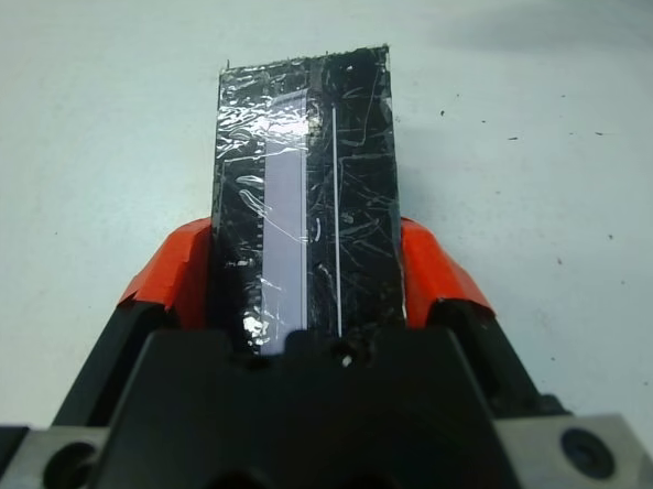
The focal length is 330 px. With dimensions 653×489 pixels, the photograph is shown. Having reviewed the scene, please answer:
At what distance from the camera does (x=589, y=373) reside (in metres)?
0.126

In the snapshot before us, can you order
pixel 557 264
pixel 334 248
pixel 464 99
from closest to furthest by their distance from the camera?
1. pixel 334 248
2. pixel 557 264
3. pixel 464 99

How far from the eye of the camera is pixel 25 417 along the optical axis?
116 millimetres

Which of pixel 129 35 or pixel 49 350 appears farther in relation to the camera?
pixel 129 35

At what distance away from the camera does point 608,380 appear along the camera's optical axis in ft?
0.409

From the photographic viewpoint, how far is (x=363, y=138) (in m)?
0.116

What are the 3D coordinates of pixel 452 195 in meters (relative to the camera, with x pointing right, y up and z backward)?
(0.057, 0.022, -0.159)

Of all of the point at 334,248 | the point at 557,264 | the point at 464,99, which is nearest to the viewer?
the point at 334,248

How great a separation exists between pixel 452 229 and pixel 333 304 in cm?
7.8

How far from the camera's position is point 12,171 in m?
0.166

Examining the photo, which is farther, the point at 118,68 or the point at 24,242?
the point at 118,68

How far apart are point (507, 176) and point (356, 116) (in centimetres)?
8.7

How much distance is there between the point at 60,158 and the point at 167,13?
0.125 meters

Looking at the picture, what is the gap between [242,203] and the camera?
0.371 ft

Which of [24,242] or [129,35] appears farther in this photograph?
[129,35]

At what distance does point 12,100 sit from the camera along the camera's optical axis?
18.9 centimetres

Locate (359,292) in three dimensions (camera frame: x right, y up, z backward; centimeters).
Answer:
(1.0, -1.4, -10.0)

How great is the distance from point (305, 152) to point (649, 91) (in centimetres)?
19.9

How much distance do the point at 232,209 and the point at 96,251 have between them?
0.273ft

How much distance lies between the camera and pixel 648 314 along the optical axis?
0.443 feet

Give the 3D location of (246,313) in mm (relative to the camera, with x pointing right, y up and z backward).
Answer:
(-25, -21, -101)

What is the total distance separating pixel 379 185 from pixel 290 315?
5.0 centimetres

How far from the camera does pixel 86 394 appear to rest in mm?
56
